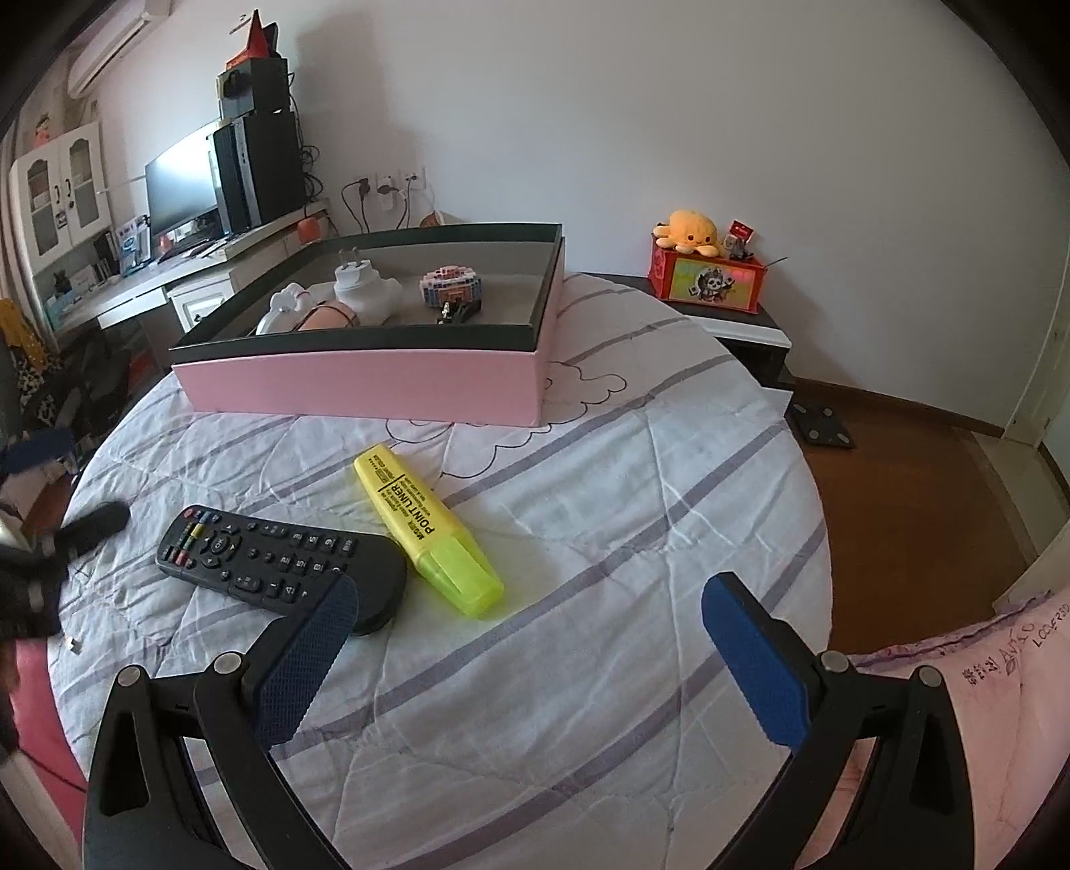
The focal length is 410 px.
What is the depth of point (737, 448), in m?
0.204
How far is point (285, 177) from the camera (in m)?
0.889
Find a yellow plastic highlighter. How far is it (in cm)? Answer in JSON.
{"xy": [443, 551], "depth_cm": 15.0}
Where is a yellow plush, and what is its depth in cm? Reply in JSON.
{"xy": [689, 231], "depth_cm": 94.4}
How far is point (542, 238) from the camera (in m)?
0.357
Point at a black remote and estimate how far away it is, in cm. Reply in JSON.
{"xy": [254, 560], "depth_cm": 14.8}
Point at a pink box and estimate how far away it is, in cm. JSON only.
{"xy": [455, 385], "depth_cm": 21.0}
